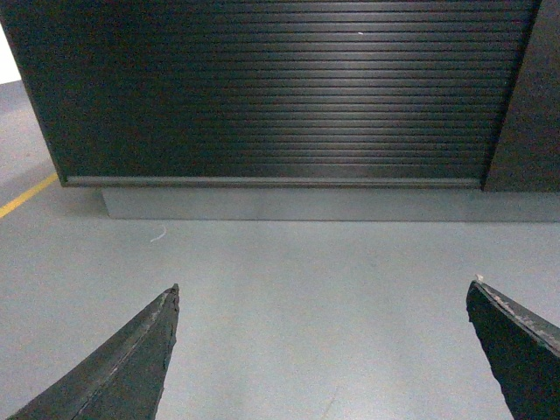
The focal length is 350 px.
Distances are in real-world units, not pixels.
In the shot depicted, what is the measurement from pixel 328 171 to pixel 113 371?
1059 millimetres

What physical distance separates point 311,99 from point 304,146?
0.440 ft

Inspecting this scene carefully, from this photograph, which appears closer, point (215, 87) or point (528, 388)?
point (528, 388)

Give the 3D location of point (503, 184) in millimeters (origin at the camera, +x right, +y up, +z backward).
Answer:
(644, 98, -1032)

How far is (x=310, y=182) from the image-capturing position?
3.579 feet

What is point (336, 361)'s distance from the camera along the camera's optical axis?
28.72 inches

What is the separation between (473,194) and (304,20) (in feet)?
2.62

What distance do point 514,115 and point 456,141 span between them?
15.6cm

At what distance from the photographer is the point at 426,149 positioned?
42.55 inches

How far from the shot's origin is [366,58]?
88.4 centimetres

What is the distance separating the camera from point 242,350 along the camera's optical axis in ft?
2.48

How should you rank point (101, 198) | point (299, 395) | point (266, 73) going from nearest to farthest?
point (299, 395), point (266, 73), point (101, 198)

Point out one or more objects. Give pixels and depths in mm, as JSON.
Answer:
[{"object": "darker panel", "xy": [528, 96], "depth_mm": 901}, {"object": "checkout", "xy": [281, 87], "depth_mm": 920}]

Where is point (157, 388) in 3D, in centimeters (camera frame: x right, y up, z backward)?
(-3.1, -4.2, -8.6)

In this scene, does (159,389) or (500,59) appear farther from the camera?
(500,59)

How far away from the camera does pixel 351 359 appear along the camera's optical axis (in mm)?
734

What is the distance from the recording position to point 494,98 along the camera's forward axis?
0.99 metres

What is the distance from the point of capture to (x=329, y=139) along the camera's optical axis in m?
0.99
